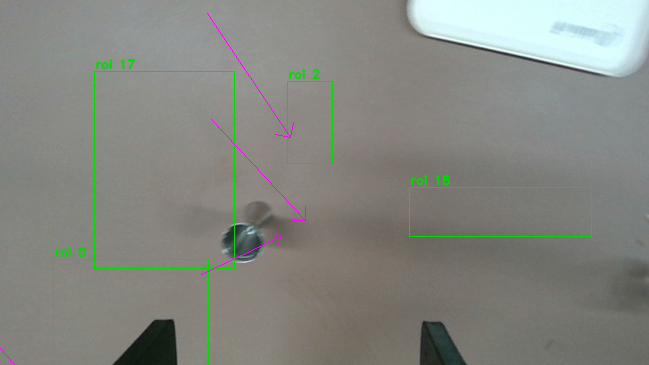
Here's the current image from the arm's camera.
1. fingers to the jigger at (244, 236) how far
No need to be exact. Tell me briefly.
Looks like 34 centimetres.
